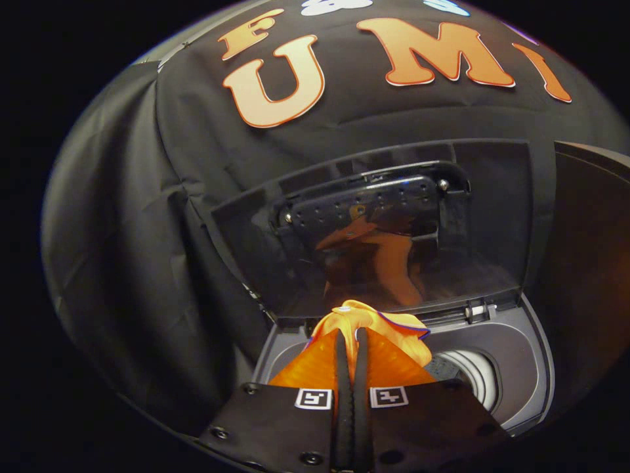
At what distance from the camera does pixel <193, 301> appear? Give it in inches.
23.6 inches
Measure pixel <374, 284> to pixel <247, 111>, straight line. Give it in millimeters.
641 millimeters
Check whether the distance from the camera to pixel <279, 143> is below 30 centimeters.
No
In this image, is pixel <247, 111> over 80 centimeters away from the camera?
No
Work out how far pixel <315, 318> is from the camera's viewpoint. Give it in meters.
0.285 meters
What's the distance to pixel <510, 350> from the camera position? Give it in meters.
0.138 meters
